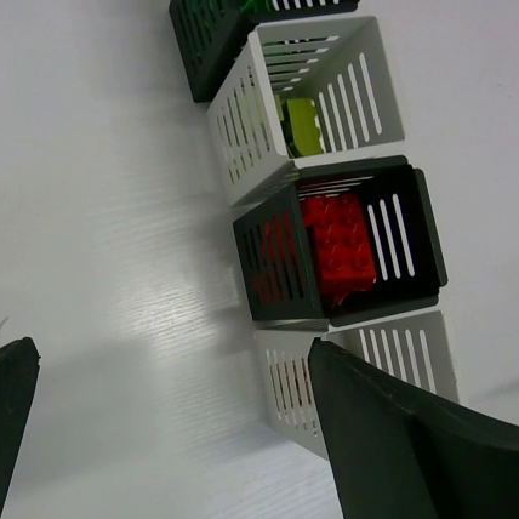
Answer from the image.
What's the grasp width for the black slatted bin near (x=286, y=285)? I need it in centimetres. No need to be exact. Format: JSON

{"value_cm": 8}

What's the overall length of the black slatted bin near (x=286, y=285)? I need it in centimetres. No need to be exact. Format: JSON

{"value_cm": 12}

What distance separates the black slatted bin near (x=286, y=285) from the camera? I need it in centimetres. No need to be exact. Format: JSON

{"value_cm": 28}

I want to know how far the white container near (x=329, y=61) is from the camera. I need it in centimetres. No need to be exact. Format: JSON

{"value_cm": 31}

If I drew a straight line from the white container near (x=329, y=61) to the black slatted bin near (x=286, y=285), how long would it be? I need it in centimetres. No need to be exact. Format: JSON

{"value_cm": 16}

